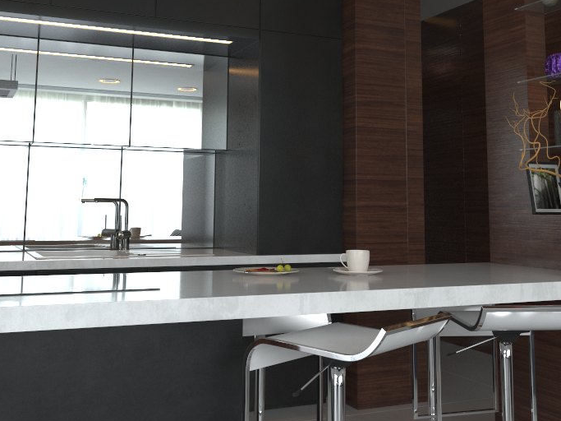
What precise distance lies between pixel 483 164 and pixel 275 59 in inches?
84.6

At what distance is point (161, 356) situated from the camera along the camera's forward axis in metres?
2.15

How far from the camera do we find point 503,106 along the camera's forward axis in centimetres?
321

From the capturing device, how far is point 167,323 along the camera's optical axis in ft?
7.07

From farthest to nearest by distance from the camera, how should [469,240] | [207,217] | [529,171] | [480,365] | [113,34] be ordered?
[469,240] > [480,365] > [207,217] > [113,34] > [529,171]

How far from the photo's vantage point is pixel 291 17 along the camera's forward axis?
3787 mm

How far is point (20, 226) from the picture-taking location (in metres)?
3.90

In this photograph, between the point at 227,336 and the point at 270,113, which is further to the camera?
the point at 270,113

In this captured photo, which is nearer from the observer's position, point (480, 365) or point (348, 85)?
point (348, 85)

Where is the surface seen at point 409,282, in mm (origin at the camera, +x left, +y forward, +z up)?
(-422, 2426, -231)

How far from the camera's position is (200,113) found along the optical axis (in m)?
4.09

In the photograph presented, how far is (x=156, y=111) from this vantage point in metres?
3.98

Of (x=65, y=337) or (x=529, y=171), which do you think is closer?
(x=65, y=337)

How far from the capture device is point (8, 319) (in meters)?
1.78

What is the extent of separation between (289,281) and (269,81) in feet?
5.23

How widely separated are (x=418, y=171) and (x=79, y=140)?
182 centimetres

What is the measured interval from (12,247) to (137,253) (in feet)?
2.45

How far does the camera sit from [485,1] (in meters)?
3.30

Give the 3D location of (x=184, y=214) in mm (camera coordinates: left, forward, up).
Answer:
(557, 4257, -17)

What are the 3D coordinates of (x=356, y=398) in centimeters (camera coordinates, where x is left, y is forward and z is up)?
(-38, 381, -93)

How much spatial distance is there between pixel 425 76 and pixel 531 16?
2.78 meters

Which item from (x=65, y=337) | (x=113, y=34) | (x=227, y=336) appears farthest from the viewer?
(x=113, y=34)

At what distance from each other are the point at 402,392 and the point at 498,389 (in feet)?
3.25
